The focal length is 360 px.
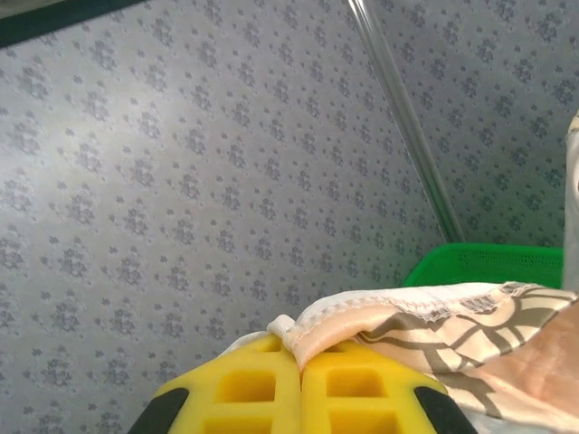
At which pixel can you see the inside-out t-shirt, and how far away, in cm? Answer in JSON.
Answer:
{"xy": [434, 330], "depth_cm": 8.4}

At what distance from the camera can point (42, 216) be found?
54.5 centimetres

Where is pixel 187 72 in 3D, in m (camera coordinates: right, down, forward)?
(-0.201, -0.274, 0.667)

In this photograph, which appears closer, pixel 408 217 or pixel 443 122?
pixel 443 122

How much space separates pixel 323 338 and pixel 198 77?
2.285 ft

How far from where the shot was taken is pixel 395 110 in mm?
971

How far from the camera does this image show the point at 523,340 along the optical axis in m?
0.085

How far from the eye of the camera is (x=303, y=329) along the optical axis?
3.10 inches

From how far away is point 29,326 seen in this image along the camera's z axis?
1.759 feet

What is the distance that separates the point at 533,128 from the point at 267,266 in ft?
2.155

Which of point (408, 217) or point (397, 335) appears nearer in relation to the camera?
point (397, 335)

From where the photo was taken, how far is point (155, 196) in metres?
0.637

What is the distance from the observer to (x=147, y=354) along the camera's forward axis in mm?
631

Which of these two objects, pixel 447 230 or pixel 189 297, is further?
pixel 447 230

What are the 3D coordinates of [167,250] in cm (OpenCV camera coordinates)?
(-23.1, 6.0, 64.9)

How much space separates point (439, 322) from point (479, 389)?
0.021m

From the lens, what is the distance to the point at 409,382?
2.52 inches

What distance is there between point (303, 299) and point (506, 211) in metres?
0.594
